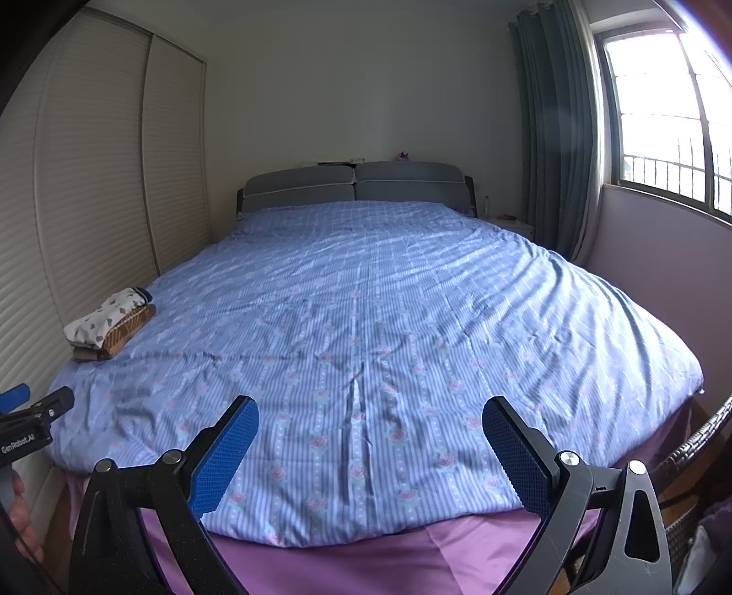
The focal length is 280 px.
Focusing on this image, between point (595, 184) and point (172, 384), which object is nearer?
point (172, 384)

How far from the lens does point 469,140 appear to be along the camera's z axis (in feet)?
6.682

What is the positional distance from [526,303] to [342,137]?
214.0cm

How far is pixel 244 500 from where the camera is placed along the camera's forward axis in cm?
25.7

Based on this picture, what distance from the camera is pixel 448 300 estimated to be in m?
0.629

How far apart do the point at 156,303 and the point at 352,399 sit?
0.733 m

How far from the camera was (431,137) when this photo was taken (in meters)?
2.040

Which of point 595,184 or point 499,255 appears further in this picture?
point 595,184

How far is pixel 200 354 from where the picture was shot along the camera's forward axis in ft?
1.578

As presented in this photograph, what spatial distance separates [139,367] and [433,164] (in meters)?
2.275

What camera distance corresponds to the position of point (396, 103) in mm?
1900

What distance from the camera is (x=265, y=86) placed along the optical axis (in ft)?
5.718

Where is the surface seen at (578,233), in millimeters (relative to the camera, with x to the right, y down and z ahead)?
(1421, -559, 1477)

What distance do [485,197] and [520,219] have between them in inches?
16.85

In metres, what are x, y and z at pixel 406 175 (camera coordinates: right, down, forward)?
(0.279, -1.072, 1.972)

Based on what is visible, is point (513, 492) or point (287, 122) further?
point (287, 122)

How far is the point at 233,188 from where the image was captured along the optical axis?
213.4 cm

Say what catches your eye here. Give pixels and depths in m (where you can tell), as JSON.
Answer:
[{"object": "wicker basket", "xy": [696, 440]}, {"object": "grey headboard", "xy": [355, 186], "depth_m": 1.998}]
